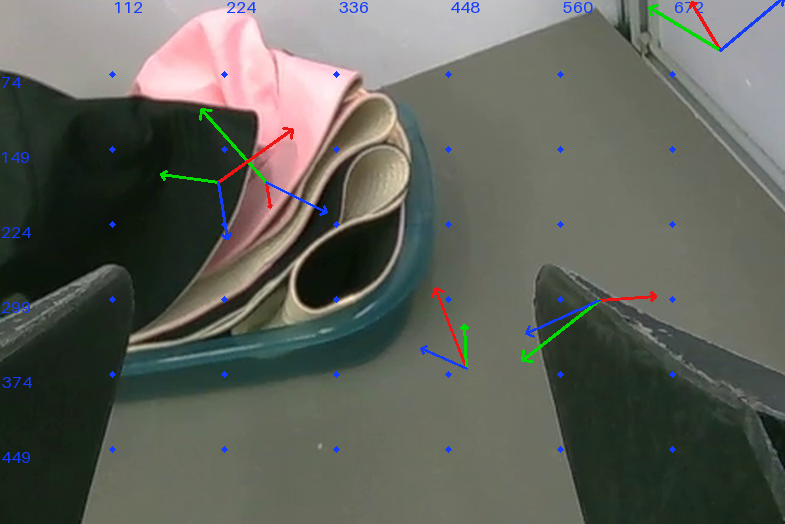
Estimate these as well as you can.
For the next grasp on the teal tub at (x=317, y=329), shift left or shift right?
Easy: left.

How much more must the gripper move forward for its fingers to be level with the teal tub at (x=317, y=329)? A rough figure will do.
12 centimetres.

